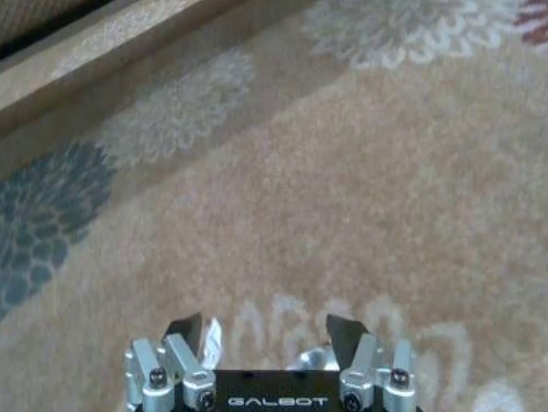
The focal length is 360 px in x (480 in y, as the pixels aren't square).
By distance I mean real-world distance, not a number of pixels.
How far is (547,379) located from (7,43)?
1764 millimetres

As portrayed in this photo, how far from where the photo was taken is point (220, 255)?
41.7cm

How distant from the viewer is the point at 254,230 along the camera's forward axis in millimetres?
428

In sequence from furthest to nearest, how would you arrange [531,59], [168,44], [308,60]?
[168,44], [308,60], [531,59]

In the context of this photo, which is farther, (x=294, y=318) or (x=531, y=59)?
(x=531, y=59)

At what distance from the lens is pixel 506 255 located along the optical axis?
1.082 ft

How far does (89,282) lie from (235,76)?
39.6cm

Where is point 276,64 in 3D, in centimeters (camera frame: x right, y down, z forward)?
(0.4, -19.7, 67.5)

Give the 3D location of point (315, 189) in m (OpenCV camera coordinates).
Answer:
(0.050, -0.015, 0.444)

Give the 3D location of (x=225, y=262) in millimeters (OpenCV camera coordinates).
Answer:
(-55, 48, 408)

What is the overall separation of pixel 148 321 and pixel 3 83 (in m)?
1.16

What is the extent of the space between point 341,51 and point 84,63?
791mm

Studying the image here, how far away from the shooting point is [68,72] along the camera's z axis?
1025 millimetres

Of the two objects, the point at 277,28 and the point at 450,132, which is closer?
the point at 450,132

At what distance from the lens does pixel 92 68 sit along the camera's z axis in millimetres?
980

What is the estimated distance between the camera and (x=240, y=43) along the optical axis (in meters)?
0.78

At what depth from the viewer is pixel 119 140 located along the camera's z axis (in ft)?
2.19

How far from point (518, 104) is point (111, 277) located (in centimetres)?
51.7

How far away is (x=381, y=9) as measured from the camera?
0.70 m

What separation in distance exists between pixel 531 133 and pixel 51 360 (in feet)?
1.85

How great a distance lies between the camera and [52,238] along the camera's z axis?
532 millimetres

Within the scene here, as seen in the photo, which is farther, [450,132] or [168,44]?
[168,44]

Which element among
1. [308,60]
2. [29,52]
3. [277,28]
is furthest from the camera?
[29,52]
